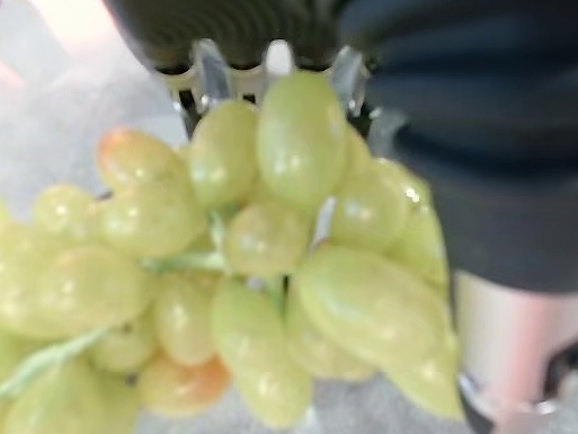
The actual distance between pixel (327,16) and pixel (196,231) is close to 63 millimeters.
The actual distance between pixel (212,222) and pixel (165,26) is close to 52 millimeters.
The actual distance between pixel (535,363) and pixel (267,404) is close to 58 millimeters.
The camera sees pixel (24,232) at a depth of 95 millimeters.
The depth of pixel (196,231) is 99 millimeters.
